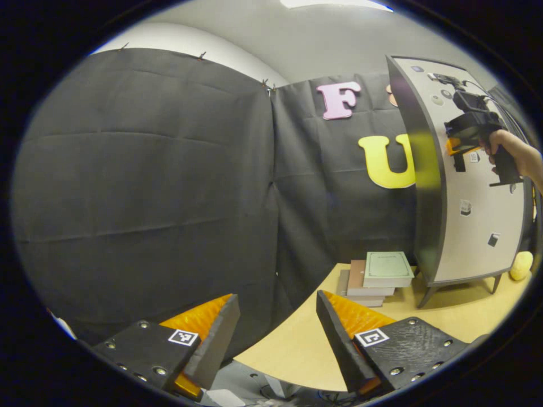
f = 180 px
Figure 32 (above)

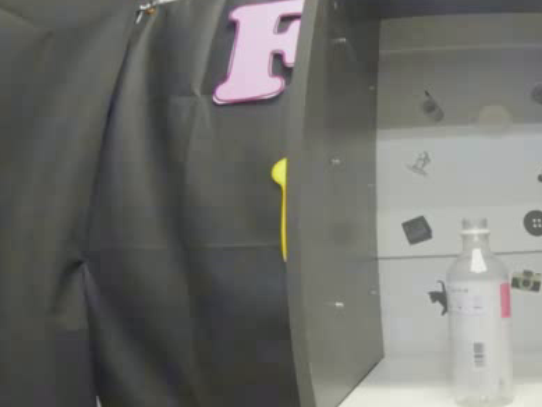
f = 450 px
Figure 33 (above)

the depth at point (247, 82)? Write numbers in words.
Forty-three inches
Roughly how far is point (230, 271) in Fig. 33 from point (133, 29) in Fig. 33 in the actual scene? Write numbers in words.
Thirty-six inches
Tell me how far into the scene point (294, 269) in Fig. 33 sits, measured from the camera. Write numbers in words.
Sixteen inches
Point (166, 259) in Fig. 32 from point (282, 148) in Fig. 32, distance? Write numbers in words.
Thirty-seven inches
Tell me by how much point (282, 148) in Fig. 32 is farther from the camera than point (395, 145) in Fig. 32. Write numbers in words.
Twelve inches
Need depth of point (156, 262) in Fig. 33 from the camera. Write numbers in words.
Forty-one inches
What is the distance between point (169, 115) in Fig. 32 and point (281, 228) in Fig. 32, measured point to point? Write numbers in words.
Thirty-seven inches
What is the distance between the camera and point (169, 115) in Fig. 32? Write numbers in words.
Twenty-three inches
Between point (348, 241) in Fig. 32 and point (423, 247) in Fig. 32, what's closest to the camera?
Point (423, 247) in Fig. 32
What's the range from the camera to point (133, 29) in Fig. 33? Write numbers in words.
Fifty-one inches
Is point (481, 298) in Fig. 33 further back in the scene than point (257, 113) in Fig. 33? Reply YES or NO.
NO
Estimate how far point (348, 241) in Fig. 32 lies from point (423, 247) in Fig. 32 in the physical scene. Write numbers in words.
Nineteen inches
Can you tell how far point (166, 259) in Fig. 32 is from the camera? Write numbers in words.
Twenty-two inches
